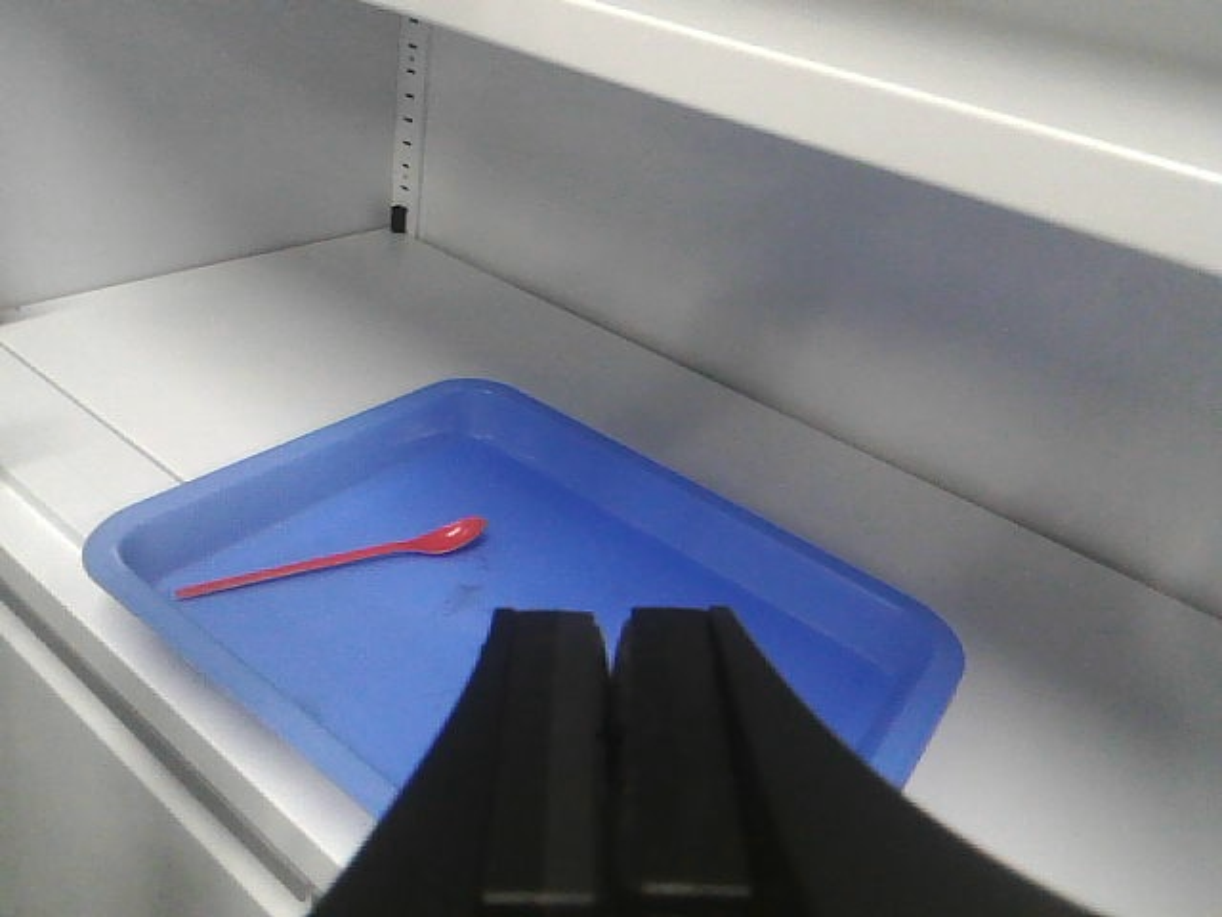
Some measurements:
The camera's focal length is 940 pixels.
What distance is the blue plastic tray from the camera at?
398 mm

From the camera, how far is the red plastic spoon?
471 mm

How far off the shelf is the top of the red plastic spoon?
18 mm

